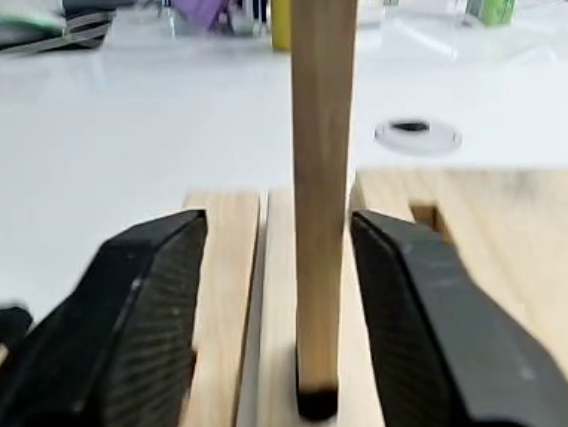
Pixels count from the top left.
Operator: Is the upright stick at (321, 88) less than 13 centimetres out from the lens? (yes/no)
Robot: Yes.
Operator: is point (307, 353) more distant from the lens than point (269, 295)
(yes/no)
Robot: No.
Operator: What depth would a depth sensor at the camera report for point (365, 162)?
Robot: 29.1 centimetres.
Operator: I'd like the distance from the camera to point (500, 284).
Robot: 16.1 centimetres.
